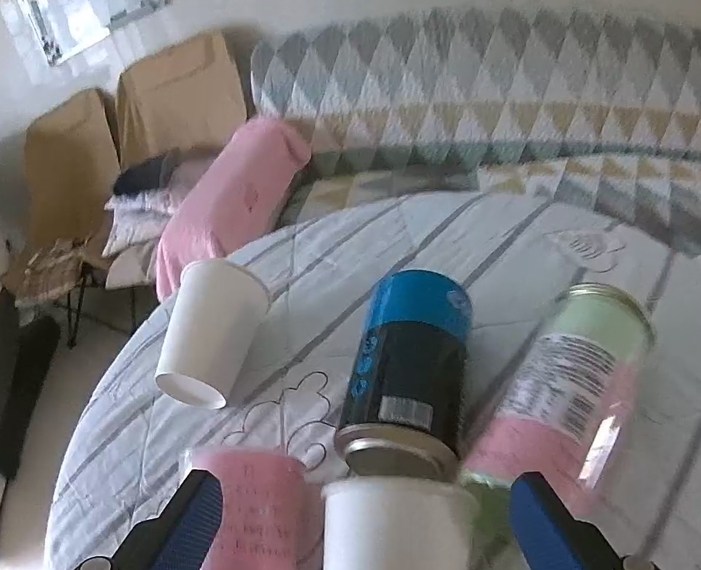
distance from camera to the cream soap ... Cream soap not found.
estimated depth of the patterned sofa located at (516, 82) ... 107.6 centimetres.
nearer of point (105, 58) and the pink cup ... The pink cup.
point (95, 49) distance from viewpoint ... 130.1 centimetres.
